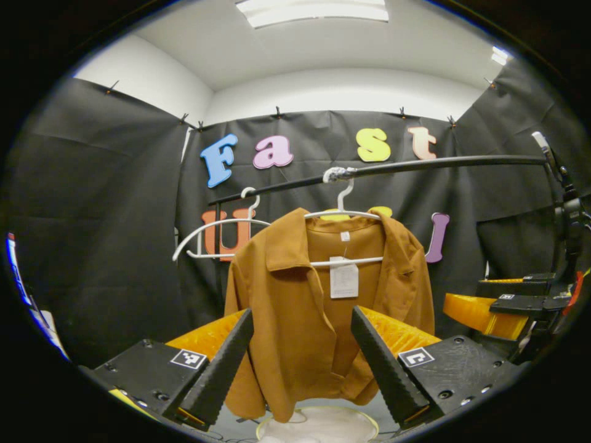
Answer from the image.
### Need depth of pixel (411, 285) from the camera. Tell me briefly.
The depth is 27.4 cm.

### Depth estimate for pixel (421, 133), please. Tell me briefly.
Its depth is about 82.7 cm.

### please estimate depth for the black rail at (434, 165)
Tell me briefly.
23.4 cm.

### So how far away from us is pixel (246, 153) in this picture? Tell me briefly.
About 100.5 cm.

